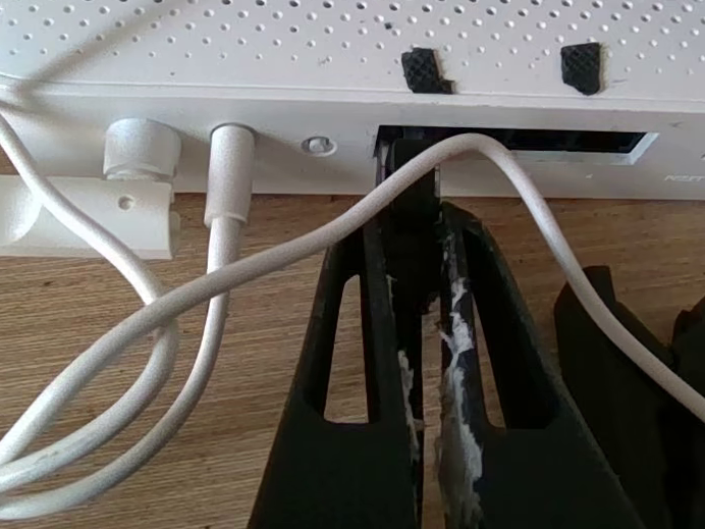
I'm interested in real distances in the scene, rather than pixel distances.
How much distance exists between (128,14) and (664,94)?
0.114m

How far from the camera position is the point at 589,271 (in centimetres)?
14.9

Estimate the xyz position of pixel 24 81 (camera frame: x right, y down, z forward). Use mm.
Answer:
(-65, -36, 130)

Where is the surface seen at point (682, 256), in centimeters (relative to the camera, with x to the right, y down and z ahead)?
(8.3, -0.2, 16.7)

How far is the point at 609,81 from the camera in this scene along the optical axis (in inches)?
5.49

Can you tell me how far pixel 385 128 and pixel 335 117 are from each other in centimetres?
1.1

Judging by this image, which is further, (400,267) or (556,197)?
(556,197)

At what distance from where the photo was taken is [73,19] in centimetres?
13.5

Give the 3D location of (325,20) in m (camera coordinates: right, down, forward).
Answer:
(-0.006, -0.052, 0.139)

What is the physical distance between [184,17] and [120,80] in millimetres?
20

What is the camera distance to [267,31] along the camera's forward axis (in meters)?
0.137

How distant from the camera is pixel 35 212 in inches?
5.29

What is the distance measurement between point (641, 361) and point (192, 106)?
10.2cm

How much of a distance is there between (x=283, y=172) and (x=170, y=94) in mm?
34

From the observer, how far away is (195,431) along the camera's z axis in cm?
14.0

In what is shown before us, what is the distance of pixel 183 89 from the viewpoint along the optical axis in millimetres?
132

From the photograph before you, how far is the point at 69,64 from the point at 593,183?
0.406 feet

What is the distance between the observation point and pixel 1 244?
13.3 cm

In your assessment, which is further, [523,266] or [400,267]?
[523,266]

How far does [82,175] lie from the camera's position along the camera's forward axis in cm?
15.3

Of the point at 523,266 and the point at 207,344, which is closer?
the point at 207,344
